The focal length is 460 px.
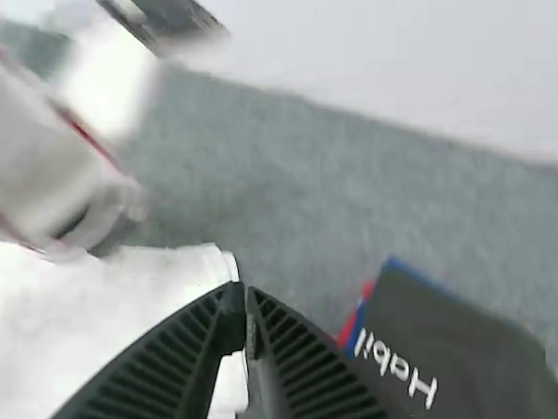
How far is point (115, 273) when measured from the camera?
0.35m

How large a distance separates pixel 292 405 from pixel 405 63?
1.604 ft

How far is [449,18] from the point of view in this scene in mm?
474

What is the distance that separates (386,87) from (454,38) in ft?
0.28

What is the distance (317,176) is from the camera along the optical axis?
0.48m

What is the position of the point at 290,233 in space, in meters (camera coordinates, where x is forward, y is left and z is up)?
(0.423, -0.010, -0.023)

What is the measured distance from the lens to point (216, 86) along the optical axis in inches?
20.44

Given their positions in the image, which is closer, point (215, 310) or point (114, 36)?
point (215, 310)

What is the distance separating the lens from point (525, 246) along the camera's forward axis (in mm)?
507

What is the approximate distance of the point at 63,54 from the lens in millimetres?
481

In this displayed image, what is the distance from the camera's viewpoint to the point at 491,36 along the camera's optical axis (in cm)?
48.5

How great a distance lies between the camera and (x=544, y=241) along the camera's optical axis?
521 mm

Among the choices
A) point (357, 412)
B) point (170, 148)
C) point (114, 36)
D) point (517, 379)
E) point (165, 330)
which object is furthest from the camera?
point (114, 36)

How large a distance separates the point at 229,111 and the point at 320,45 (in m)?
0.12

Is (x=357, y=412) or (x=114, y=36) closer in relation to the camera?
(x=357, y=412)

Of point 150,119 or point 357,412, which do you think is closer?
point 357,412

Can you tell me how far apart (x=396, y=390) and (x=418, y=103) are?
1.180 ft

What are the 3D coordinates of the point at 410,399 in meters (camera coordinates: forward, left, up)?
(0.297, -0.086, -0.124)

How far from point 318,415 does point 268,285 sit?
11.87 inches

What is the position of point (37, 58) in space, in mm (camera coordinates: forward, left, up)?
(468, 245, 153)

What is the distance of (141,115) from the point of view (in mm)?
460

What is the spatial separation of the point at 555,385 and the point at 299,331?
0.31 metres

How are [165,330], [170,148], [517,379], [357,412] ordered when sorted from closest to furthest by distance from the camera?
[357,412] → [165,330] → [517,379] → [170,148]
